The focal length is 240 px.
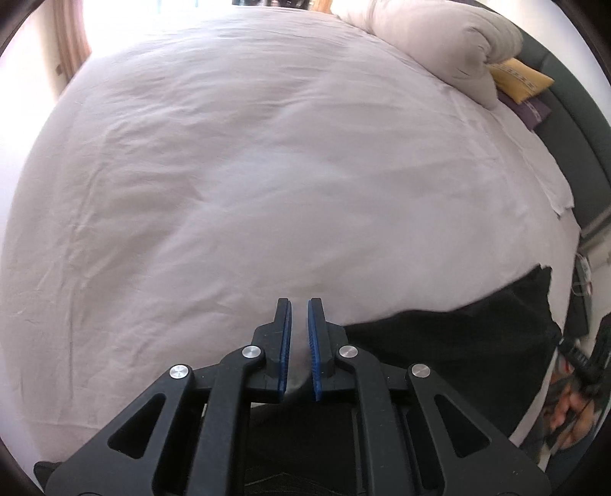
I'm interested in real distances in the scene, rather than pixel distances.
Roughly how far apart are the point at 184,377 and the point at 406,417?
0.228ft

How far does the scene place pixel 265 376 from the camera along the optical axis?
0.067 metres

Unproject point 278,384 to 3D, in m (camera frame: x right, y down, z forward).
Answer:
(-0.007, 0.043, 0.065)

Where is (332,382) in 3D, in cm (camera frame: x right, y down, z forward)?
(1.0, 4.3, 6.6)

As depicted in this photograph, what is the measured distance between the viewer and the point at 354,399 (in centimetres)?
6.3

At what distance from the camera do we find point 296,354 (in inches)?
6.01

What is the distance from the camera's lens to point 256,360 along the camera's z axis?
7.0cm

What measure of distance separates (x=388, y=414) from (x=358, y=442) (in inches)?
0.41

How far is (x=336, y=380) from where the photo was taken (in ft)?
0.218

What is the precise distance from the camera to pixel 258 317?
0.525 feet

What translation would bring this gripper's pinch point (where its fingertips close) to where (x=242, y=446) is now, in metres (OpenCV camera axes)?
(-0.014, 0.014, -0.089)

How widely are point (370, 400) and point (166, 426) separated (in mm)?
54

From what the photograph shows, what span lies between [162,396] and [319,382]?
0.048 m

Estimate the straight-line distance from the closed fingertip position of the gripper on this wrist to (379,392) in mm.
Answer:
79

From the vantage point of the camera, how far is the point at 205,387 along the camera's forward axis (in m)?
0.059

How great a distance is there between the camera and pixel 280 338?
84 millimetres

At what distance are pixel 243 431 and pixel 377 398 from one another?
3.7cm

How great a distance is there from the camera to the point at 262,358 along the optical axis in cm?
7.1

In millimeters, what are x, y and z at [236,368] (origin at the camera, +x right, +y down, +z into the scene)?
(-20, 37, 65)

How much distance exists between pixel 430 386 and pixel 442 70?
1061mm

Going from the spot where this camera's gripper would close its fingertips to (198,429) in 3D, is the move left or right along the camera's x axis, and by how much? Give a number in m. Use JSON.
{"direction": "left", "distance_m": 0.031}
